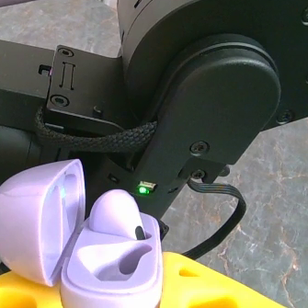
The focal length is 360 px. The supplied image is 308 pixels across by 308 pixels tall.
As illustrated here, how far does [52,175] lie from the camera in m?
0.07

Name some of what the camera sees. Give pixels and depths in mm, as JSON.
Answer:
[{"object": "lilac charging case", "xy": [117, 289], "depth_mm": 65}]

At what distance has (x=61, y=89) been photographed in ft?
0.45

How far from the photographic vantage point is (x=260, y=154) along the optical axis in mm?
531

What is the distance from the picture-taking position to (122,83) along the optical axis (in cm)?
15.5

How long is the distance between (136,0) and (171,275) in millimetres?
96

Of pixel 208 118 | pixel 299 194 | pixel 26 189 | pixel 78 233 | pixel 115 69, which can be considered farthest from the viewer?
pixel 299 194

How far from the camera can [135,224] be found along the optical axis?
8.8cm

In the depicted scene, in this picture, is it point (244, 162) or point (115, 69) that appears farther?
point (244, 162)

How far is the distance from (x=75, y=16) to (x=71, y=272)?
71.2cm

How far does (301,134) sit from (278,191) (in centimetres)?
15.7

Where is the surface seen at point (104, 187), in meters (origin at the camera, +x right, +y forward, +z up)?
(-0.022, 0.157, -0.014)

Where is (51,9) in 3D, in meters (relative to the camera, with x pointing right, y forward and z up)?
(-0.205, 0.692, 0.289)

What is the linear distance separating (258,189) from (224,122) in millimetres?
379

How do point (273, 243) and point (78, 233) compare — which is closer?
point (78, 233)

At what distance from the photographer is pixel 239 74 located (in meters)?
0.10

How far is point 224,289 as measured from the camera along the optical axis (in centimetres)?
7.2

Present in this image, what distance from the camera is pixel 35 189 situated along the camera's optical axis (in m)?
0.07
